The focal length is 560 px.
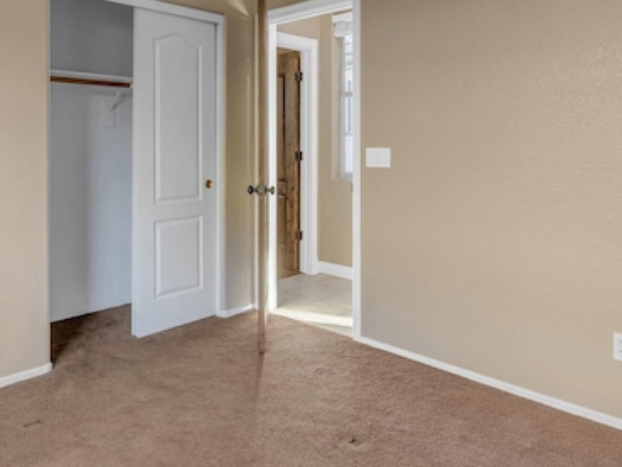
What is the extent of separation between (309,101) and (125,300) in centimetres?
250

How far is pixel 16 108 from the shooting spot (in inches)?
107

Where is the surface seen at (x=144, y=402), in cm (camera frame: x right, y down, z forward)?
(-80, 80, 266)

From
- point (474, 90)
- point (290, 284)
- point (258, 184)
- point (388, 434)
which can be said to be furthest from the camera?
point (290, 284)

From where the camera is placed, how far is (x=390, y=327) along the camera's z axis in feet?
11.3

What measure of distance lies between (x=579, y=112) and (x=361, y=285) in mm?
1553

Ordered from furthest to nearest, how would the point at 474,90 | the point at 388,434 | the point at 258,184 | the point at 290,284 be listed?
the point at 290,284 → the point at 258,184 → the point at 474,90 → the point at 388,434

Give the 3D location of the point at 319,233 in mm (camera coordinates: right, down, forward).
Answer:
(72, -5, 5626)

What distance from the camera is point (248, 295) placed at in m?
4.22

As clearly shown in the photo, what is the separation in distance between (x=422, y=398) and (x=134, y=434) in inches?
53.9

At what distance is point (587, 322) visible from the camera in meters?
2.69

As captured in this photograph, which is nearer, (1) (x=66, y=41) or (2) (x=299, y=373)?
(2) (x=299, y=373)

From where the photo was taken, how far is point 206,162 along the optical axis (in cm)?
382

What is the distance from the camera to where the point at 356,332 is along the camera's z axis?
11.8ft

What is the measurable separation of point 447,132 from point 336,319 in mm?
1629

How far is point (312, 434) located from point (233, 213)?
1.94 meters

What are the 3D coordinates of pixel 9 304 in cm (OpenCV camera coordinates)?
(-156, 37, 280)

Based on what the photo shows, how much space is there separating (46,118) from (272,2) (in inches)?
71.7

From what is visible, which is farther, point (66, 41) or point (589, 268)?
point (66, 41)

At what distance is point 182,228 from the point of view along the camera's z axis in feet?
12.2

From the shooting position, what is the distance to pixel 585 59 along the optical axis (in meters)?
2.57

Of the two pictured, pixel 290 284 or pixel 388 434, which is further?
pixel 290 284

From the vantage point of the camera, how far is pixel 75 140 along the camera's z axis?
3821mm
